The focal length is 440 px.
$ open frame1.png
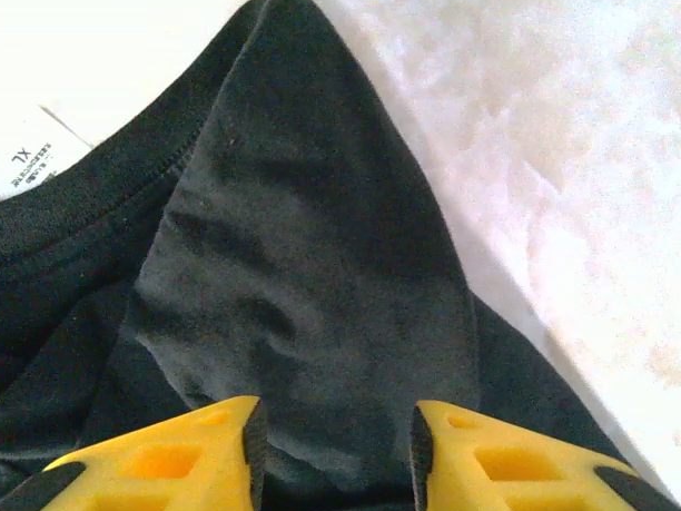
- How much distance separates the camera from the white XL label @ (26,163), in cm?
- Approximately 13.9 centimetres.
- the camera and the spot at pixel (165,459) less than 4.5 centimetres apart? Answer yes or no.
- No.
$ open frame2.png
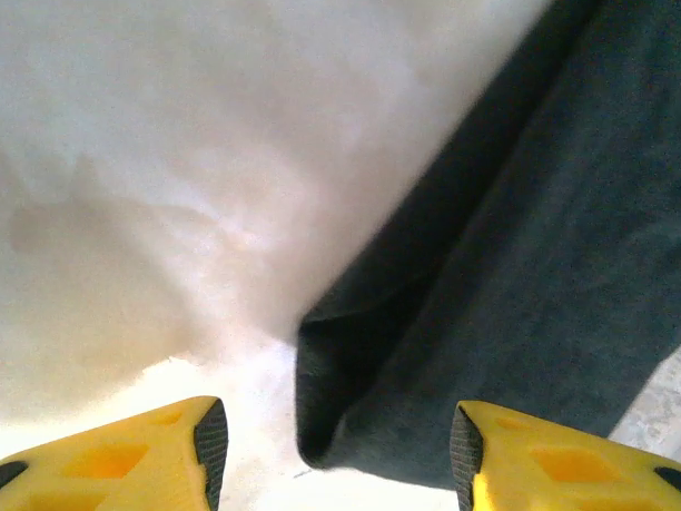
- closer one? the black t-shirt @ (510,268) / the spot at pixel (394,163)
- The spot at pixel (394,163).
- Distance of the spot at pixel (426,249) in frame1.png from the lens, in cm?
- Approximately 15.8 centimetres.
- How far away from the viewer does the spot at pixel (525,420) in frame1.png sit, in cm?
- Approximately 17.6 centimetres.
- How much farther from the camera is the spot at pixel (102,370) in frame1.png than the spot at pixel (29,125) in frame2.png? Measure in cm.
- 8.2 centimetres.
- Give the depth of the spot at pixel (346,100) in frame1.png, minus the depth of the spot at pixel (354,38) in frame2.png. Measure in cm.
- 6.0 centimetres.
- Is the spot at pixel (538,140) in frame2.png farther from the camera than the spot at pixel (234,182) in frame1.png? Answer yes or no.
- No.
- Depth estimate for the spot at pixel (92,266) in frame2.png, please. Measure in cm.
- Approximately 8.2 centimetres.
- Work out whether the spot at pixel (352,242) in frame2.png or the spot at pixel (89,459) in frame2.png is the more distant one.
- The spot at pixel (352,242) in frame2.png.
